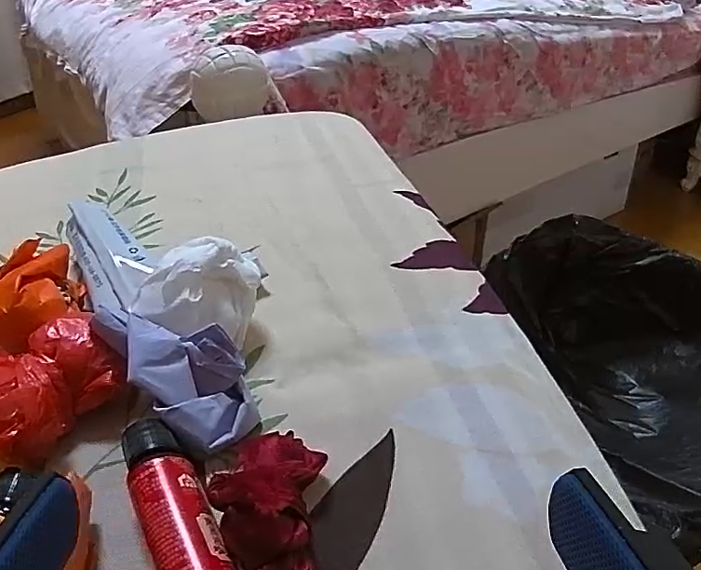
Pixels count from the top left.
**Question:** What's the camera's distance to the dark red ribbon at pixel x=270, y=518 in mm? Number only.
**Answer:** 147

**Question:** What's the camera's distance to the floral quilt at pixel x=361, y=15 in mm? Number only.
**Answer:** 790

**Question:** What's the camera's distance to the lilac glove at pixel x=195, y=383 in mm? Number only.
**Answer:** 195

**Question:** What's the camera's distance to the red bottle at pixel x=180, y=522 in mm? Number only.
**Answer:** 149

